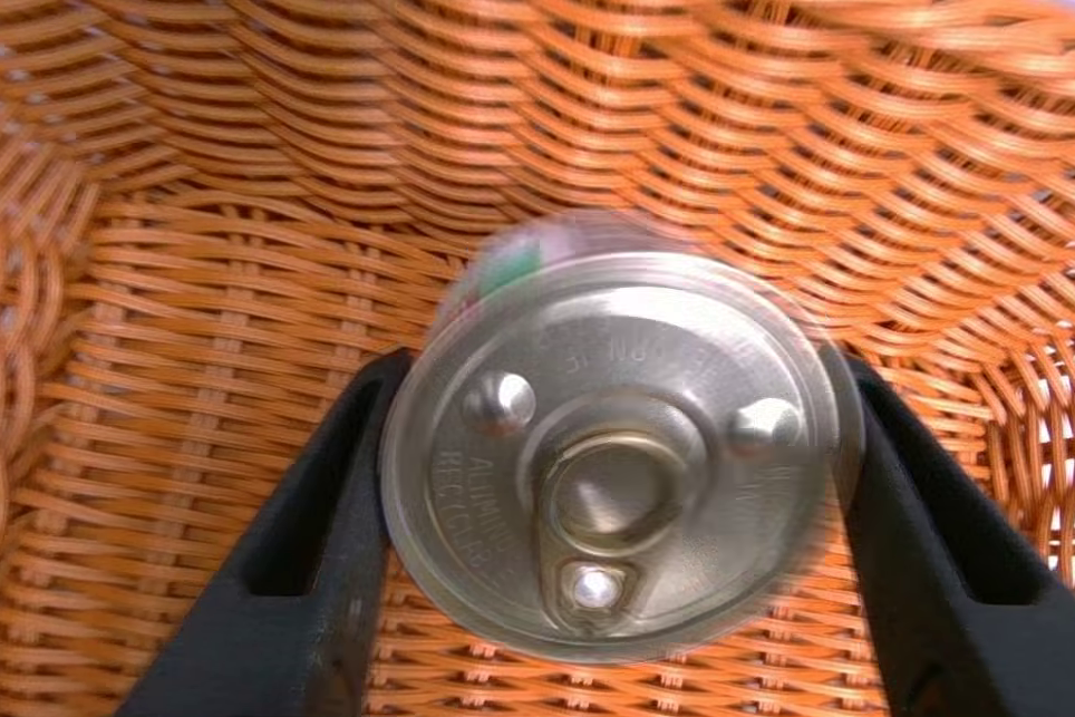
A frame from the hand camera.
From the viewpoint of someone looking back toward the camera, is the orange basket near (170, 196) on their right or left?
Answer:
Right.
If the robot turns its camera a little to the left, does the orange basket near (170, 196) move toward the middle of the view?
Answer:
Yes.
